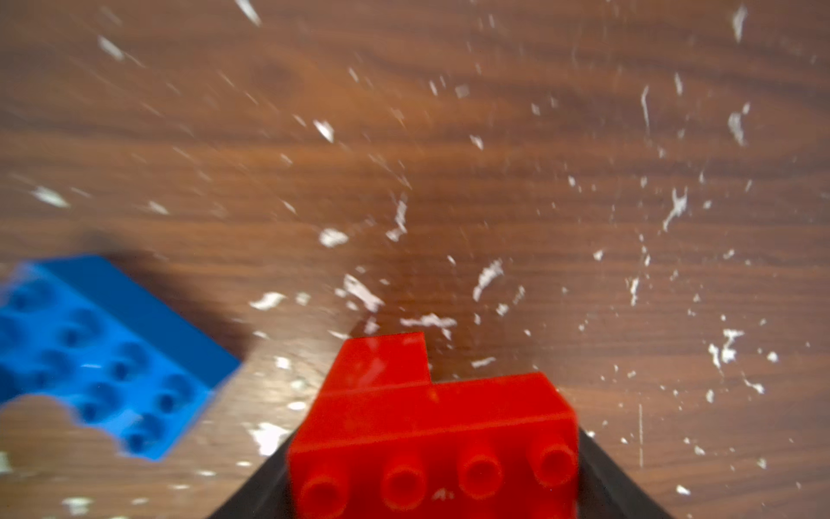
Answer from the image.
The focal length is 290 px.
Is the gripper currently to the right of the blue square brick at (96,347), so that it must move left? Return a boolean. true
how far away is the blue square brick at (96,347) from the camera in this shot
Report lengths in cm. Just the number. 9.5
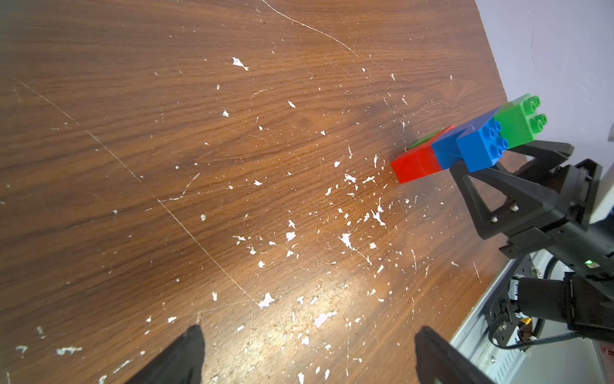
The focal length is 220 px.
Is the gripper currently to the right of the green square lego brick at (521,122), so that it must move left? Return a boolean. false
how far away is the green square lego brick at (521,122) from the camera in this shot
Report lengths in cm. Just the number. 18.4
